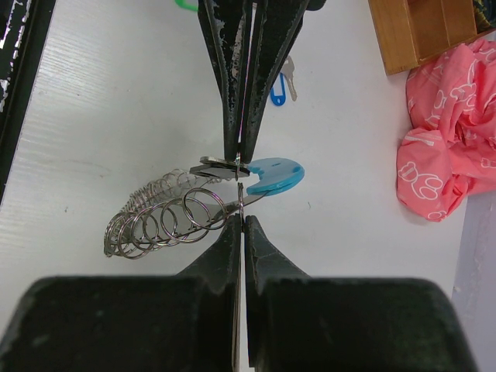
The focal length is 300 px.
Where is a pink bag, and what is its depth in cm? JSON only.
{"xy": [446, 156], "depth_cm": 42.3}
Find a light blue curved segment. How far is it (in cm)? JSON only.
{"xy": [280, 173], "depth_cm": 17.4}
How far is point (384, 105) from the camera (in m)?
0.45
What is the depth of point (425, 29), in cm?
45.5
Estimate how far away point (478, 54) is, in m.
0.46
